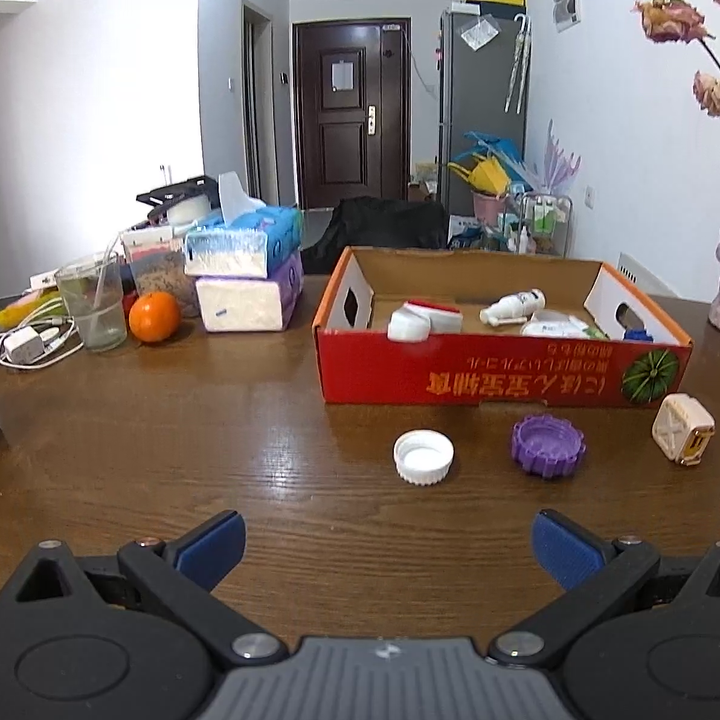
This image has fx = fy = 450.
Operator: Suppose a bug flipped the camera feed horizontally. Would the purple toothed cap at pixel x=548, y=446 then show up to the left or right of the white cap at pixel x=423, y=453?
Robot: Left
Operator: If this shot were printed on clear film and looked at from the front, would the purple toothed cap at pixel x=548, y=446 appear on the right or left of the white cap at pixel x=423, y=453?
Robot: Right
